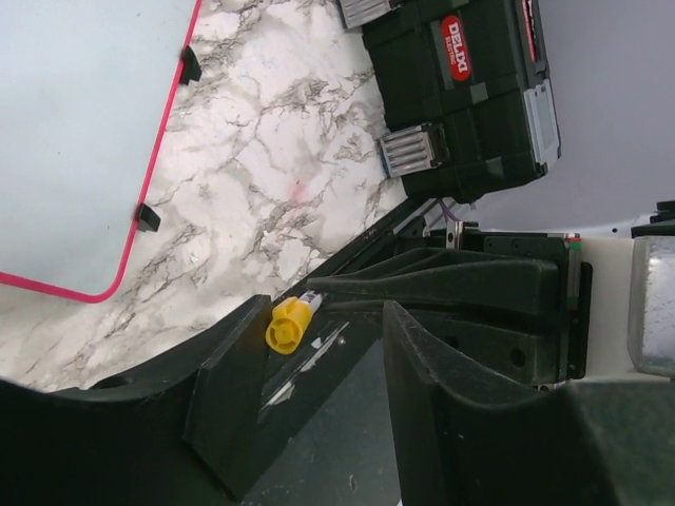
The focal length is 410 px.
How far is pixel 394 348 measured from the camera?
0.113 metres

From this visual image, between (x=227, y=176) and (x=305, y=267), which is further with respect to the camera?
(x=305, y=267)

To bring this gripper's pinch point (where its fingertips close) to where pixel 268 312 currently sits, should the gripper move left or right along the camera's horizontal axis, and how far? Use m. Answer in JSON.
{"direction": "left", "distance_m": 0.018}

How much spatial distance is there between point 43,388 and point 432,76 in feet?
1.814

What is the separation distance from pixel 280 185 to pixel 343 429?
1.077ft

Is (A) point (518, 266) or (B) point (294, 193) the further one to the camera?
(B) point (294, 193)

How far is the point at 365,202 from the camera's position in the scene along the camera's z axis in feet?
1.997

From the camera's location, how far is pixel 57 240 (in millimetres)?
258

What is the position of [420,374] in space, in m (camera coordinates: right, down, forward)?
(0.016, 0.023, 0.081)

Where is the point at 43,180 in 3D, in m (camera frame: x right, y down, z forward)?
(-0.178, -0.046, 0.245)

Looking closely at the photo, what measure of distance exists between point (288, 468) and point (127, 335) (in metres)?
0.248

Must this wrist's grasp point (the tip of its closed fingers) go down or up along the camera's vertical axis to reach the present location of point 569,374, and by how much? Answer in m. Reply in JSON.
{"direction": "down", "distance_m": 0.031}

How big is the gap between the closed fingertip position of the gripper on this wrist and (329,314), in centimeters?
7.2

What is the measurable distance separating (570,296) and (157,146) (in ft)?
1.054

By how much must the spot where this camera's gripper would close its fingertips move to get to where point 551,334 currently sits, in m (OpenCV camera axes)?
(0.092, 0.013, 0.018)

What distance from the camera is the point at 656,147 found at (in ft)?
2.035

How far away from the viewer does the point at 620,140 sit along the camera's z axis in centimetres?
64.6

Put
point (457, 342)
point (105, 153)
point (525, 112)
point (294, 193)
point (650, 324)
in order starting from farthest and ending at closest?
point (525, 112), point (294, 193), point (105, 153), point (457, 342), point (650, 324)

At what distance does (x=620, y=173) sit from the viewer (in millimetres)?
662

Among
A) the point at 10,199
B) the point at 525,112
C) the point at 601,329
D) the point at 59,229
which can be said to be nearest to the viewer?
the point at 601,329

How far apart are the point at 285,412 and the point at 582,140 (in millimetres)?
630

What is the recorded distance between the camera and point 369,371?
1.948 feet

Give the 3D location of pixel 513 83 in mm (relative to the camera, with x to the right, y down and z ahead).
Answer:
(222, -224, 526)

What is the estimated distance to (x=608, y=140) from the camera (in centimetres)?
65.6

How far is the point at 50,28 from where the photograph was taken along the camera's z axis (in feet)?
0.790

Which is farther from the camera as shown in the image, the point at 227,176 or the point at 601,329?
the point at 227,176

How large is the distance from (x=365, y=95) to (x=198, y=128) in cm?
29.9
